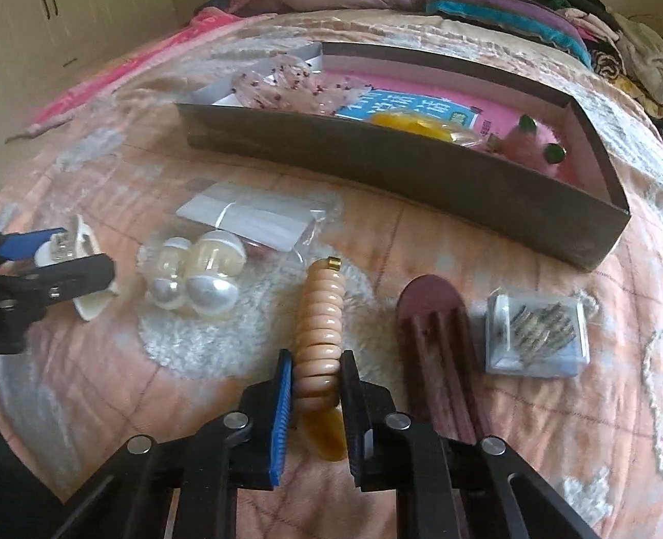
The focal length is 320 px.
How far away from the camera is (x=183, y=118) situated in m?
0.20

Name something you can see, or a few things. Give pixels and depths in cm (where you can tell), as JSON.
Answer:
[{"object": "open box", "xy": [401, 171], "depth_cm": 15.3}, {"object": "quilt", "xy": [575, 434]}, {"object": "ribbed peach hair clip", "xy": [319, 325], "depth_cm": 11.5}]

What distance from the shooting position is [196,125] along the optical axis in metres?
0.20

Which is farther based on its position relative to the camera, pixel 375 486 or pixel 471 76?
pixel 471 76

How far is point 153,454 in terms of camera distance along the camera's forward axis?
0.06m

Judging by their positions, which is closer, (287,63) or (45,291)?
(45,291)

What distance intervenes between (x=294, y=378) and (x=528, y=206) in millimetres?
129

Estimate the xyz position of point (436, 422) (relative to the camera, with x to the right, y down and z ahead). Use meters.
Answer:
(0.038, 0.054, 0.099)

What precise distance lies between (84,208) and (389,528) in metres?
0.28

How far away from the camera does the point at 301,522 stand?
8.4cm

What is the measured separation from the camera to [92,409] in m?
0.11

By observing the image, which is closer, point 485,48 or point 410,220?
point 410,220

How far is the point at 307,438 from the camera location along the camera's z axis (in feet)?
0.32

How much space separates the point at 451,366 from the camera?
0.11 m

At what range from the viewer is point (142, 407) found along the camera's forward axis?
4.33 inches

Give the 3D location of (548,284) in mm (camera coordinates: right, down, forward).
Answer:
(109, 6, 130)

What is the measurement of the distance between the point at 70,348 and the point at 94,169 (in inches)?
7.48

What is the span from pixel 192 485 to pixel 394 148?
15.2 centimetres
